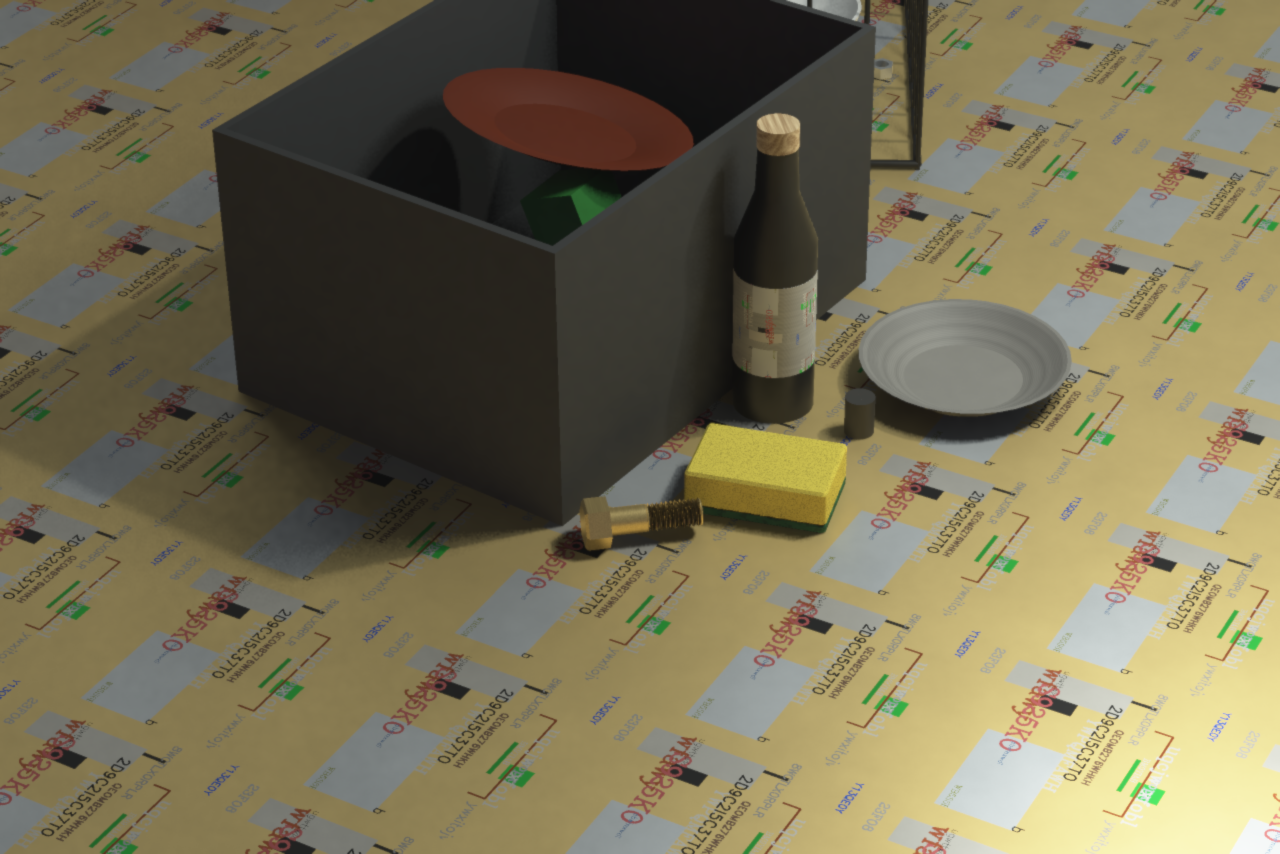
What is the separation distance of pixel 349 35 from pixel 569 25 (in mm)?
376

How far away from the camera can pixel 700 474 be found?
2.060 m

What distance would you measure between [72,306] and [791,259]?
59.1 cm

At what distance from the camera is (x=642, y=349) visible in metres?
2.080

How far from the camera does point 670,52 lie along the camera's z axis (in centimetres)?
233.5

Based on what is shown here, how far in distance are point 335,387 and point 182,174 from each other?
1.385ft

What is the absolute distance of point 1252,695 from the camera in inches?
75.10

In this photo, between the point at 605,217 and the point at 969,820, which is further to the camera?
the point at 605,217

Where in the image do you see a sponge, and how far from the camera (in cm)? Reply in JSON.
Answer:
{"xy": [767, 477], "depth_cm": 205.6}

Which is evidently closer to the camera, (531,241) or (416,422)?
(531,241)

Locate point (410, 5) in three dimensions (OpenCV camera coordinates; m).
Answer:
(-0.212, -0.389, 2.747)

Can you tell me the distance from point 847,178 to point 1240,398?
0.336 meters

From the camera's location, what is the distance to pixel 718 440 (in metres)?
2.094

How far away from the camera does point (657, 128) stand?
2251 millimetres

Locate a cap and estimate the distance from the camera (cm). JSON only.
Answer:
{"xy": [859, 413], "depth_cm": 213.9}

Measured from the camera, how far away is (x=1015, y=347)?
7.338 feet

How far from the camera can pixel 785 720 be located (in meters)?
1.891

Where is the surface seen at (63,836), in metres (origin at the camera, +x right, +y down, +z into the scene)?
(-0.350, 0.249, 1.806)

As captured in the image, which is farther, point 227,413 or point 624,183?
point 624,183
